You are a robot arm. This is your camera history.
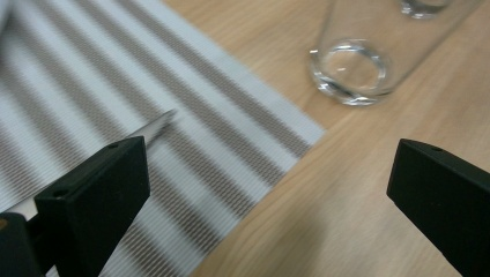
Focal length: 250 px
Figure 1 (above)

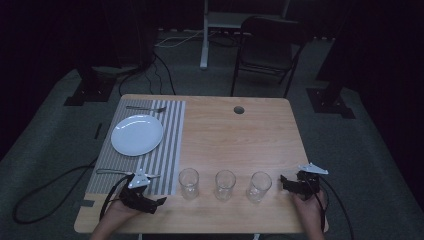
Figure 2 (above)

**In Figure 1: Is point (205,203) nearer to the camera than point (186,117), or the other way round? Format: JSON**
{"answer": "point (205,203)"}

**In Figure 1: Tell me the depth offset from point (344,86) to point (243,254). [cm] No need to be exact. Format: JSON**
{"answer_cm": -4}

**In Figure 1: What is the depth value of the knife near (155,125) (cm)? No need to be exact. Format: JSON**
{"answer_cm": 14}

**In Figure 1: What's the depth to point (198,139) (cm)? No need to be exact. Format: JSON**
{"answer_cm": 14}

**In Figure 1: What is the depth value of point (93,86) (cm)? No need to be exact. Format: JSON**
{"answer_cm": 15}

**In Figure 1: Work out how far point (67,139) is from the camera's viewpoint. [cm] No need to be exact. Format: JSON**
{"answer_cm": 14}

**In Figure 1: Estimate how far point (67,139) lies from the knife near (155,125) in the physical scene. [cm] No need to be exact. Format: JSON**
{"answer_cm": 5}

